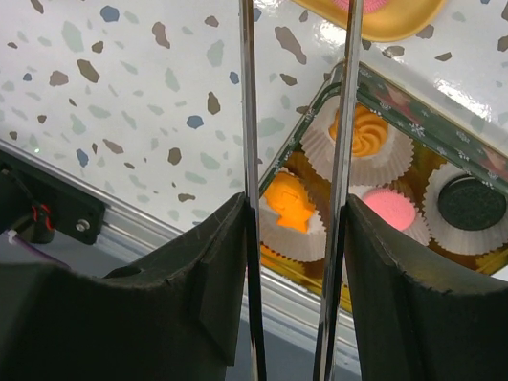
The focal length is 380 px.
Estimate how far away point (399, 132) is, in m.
0.26
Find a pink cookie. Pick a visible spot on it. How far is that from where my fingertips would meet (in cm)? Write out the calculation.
Where the fingertips would meet: at (295, 202), depth ≈ 14.9 cm
Pink cookie: at (388, 204), depth ≈ 29.9 cm
Ahead = object depth − fingertip depth = 29.9 − 14.9 = 15.0 cm
Right of the fingertips ≈ 7.2 cm
Down from the fingertips ≈ 2.0 cm
Straight-line distance = √(ahead² + right² + down²) = √(15.0² + 7.2² + 2.0²) = 16.8 cm
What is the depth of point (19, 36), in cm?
30.2
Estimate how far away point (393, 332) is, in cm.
7.0
